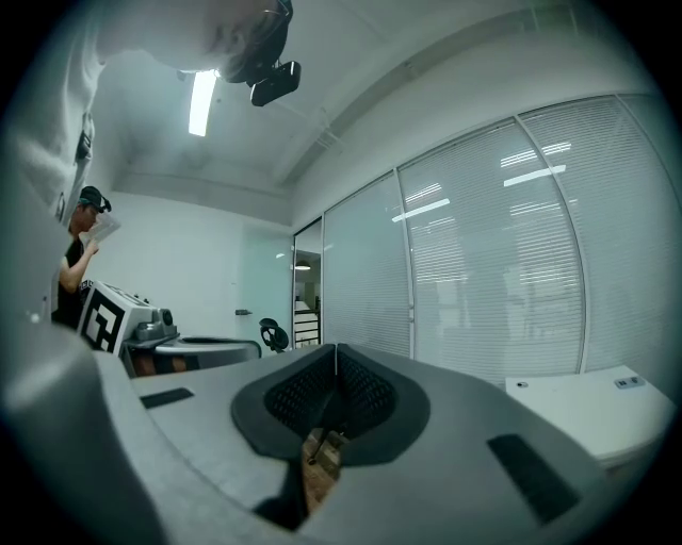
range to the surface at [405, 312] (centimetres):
112
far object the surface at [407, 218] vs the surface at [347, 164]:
surface at [347, 164]
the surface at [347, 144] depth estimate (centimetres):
182
